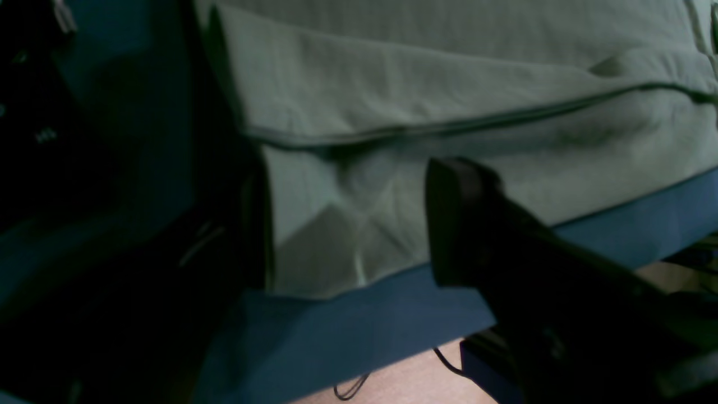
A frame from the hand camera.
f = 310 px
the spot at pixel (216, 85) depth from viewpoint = 10 cm
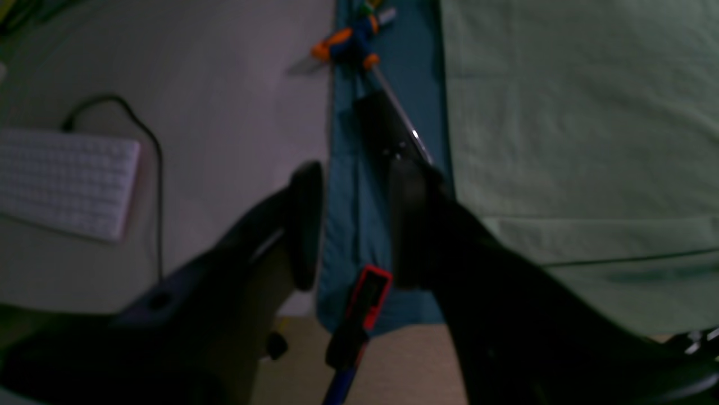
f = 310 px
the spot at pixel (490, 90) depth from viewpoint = 31 cm
